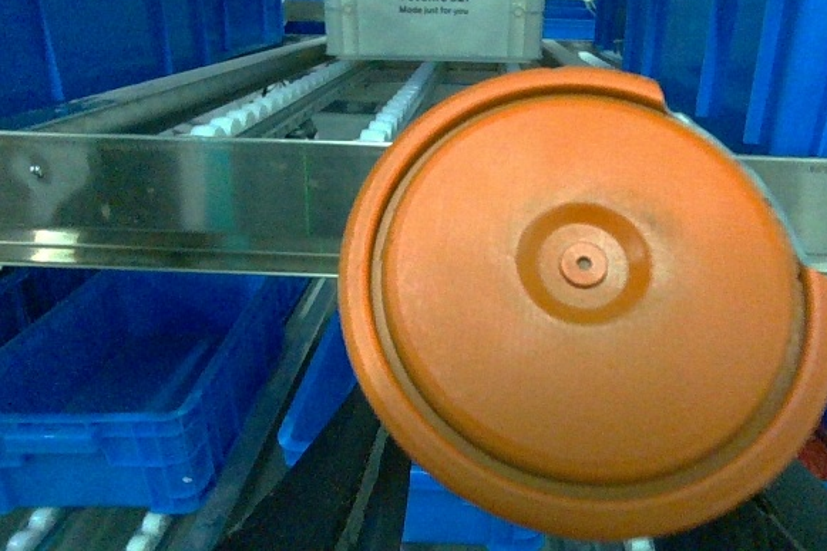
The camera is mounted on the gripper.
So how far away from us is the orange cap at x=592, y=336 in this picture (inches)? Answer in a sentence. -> The z-distance from the camera to the orange cap at x=592, y=336 is 2.5 inches.
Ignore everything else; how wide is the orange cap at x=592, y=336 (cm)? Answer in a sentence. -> The true width of the orange cap at x=592, y=336 is 5.0 centimeters.
